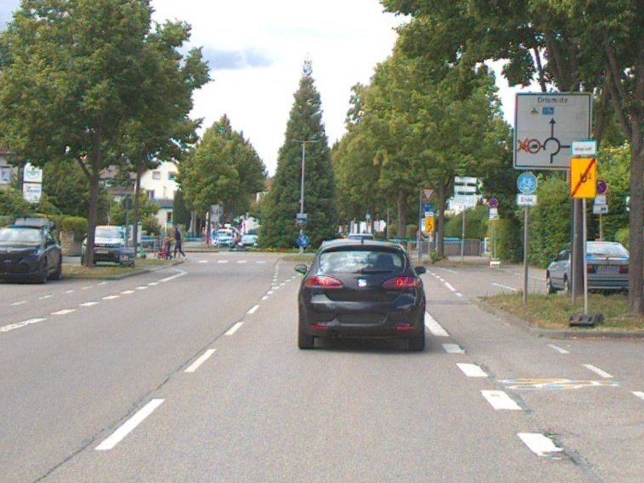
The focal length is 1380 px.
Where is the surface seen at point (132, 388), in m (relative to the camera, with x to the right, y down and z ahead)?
(-1.87, 1.38, 13.73)

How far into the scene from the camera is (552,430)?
1108 cm

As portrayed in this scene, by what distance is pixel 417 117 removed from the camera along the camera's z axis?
66.2m

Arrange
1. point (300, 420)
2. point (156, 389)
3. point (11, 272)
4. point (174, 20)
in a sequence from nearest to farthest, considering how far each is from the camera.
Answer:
point (300, 420)
point (156, 389)
point (11, 272)
point (174, 20)

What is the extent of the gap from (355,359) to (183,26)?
1362 inches

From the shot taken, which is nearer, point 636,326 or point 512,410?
point 512,410

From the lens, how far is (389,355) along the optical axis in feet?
58.7

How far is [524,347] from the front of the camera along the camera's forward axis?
1930 centimetres

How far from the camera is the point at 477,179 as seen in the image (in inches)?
2555

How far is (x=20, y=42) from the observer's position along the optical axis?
4907cm

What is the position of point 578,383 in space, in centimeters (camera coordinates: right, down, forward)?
(271, 143, 1449)

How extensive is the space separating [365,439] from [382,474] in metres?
1.36

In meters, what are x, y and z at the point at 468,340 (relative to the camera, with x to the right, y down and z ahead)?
(2.18, 1.41, 20.42)

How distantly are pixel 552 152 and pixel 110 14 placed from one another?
23.8 meters

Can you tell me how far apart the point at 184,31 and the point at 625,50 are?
93.1ft

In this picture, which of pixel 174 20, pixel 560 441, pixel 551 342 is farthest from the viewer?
pixel 174 20

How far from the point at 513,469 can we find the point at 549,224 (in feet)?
157

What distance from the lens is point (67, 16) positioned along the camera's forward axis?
50786mm

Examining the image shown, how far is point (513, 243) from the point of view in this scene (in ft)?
220

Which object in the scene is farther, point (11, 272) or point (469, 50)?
point (11, 272)

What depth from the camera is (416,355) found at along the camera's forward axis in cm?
1800

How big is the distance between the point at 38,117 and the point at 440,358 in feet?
102

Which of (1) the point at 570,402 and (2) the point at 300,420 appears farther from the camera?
(1) the point at 570,402
